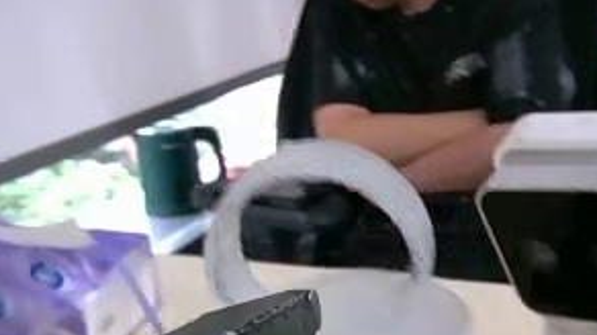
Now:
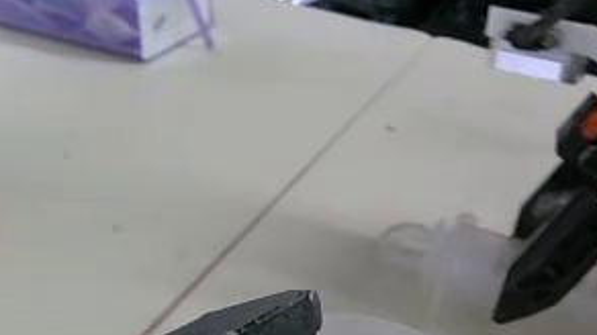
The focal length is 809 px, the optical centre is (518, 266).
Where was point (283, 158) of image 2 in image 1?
out of view
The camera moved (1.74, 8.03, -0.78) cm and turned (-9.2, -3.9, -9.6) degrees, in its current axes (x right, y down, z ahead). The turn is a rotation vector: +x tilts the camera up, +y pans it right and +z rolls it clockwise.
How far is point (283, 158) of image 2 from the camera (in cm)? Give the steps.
In image 1: out of view, so can't triangulate
Depth by eye ≈ 49.4 cm
